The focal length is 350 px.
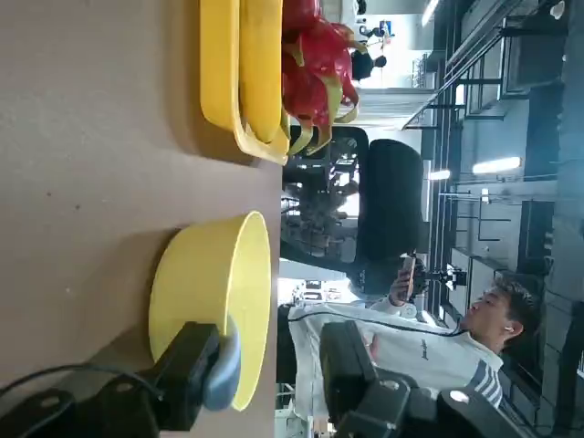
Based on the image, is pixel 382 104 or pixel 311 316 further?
pixel 382 104

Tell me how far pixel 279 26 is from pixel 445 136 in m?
6.577

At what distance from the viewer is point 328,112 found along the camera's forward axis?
346 mm

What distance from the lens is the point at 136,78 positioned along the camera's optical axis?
0.168 meters

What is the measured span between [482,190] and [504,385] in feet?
9.703

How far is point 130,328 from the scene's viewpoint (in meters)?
0.170

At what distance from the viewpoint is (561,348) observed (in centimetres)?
369.5

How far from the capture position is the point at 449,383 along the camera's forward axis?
1.016 metres

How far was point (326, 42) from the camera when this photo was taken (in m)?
0.348

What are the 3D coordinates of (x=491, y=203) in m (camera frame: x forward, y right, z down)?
(5.718, 3.204, -0.322)

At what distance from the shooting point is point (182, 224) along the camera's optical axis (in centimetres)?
22.5

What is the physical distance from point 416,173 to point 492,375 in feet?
2.110

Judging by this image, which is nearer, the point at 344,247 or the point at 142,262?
the point at 142,262

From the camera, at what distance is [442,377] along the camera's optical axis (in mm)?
1030

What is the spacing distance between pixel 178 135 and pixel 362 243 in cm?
100.2

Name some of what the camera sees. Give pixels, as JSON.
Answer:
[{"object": "person", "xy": [415, 318]}]

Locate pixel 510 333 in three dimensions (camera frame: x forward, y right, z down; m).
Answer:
(1.048, 0.646, 0.332)

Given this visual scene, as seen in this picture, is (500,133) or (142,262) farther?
(500,133)
